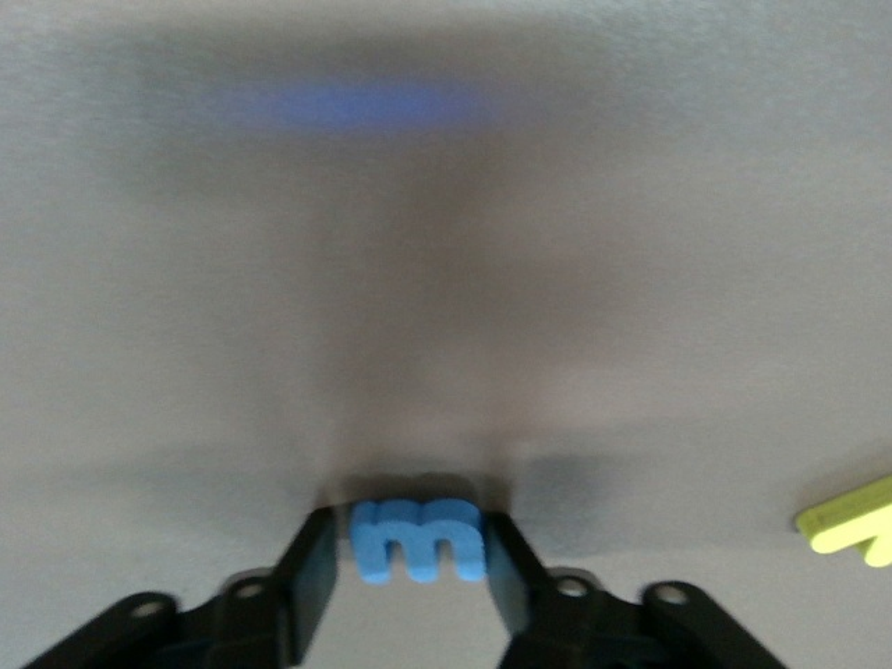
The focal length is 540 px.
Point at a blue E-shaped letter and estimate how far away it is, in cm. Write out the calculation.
Position in the image: (417, 542)
Edges: (352, 542), (484, 539)
Span in pixels = sqrt((484 - 352)**2 + (542 - 539)**2) = 132 px
Real span ~ 3.4 cm
Depth = focal length * real span / span in pixels = 540 * 3.4 / 132 = 13.9 cm
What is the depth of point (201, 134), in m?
0.103
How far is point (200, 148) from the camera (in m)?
0.104
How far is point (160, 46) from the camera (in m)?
0.096
